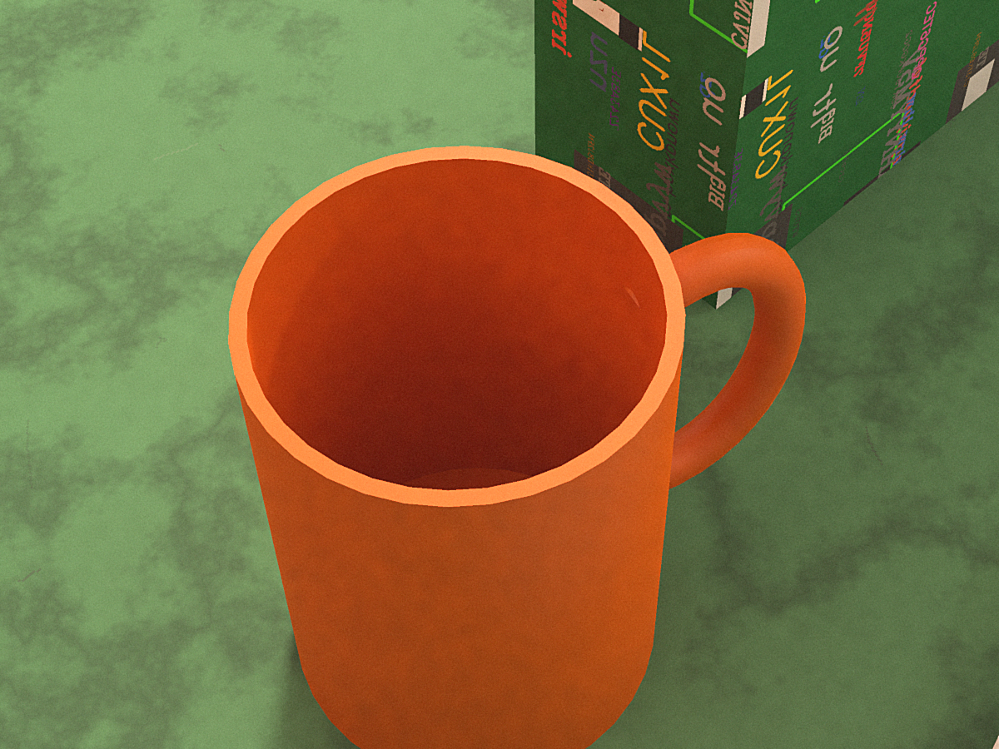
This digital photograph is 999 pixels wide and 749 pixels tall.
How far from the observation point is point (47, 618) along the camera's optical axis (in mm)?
389

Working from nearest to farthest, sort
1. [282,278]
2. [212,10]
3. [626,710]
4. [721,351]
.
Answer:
[282,278]
[626,710]
[721,351]
[212,10]

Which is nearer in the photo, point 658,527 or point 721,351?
point 658,527

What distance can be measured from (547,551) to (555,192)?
67 mm

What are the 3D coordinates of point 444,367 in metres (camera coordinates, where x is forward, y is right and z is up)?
(0.374, -0.011, 0.001)

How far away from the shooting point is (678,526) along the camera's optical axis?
399 millimetres

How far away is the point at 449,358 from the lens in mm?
371

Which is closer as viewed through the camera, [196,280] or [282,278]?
[282,278]

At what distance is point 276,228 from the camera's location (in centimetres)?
31.6

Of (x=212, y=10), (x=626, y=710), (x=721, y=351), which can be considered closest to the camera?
(x=626, y=710)

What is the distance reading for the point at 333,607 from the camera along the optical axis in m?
0.324

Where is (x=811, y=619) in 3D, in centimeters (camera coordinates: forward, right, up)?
(38.5, 6.5, -5.1)

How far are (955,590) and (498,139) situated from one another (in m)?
0.164

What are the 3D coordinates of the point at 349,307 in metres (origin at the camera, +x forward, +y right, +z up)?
(0.346, -0.028, 0.013)

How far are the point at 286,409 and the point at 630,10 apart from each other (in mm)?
117

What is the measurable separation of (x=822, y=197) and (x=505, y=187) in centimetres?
13.4

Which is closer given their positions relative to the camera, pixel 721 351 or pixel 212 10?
pixel 721 351

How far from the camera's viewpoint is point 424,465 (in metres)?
0.400

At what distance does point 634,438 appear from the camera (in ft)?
0.950

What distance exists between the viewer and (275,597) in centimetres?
39.1

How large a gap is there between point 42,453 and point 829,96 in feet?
0.633

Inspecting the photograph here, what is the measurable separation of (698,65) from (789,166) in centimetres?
4.4

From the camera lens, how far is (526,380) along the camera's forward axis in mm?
375
